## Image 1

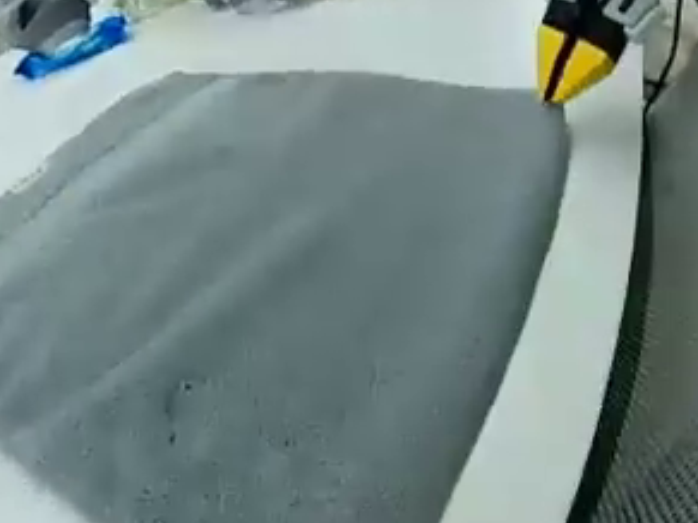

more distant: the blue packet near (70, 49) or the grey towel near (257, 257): The blue packet.
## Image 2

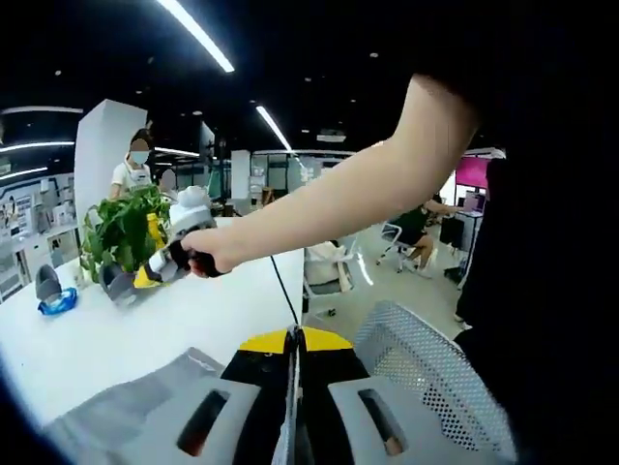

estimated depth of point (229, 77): 229.3cm.
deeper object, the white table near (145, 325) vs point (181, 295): Point (181, 295).
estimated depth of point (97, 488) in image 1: 15.7cm.
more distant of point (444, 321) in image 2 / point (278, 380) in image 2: Point (444, 321) in image 2.
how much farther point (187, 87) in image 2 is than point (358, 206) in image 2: 207.8cm.
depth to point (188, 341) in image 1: 20.4cm.
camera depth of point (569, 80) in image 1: 28.0cm.
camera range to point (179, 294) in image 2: 47.4cm.
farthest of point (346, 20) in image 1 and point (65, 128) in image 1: Point (346, 20) in image 1.
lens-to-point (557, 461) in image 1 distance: 15.3cm.
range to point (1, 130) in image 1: 46.3cm.
